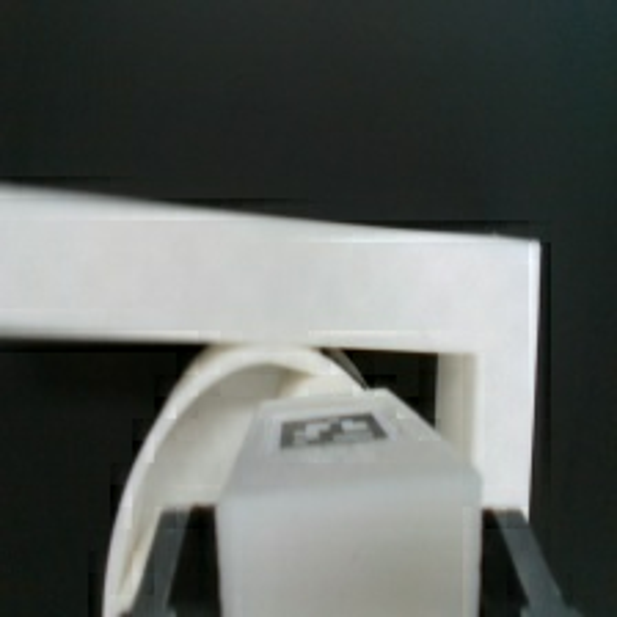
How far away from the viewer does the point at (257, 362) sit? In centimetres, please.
About 13cm.
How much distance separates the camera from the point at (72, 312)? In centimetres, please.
About 12cm.
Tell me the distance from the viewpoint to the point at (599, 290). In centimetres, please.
About 17cm.
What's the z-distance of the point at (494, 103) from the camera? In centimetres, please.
About 16cm.
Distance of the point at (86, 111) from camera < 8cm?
No.
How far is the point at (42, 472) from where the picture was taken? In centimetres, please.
About 15cm.
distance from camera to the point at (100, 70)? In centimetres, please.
About 14cm.
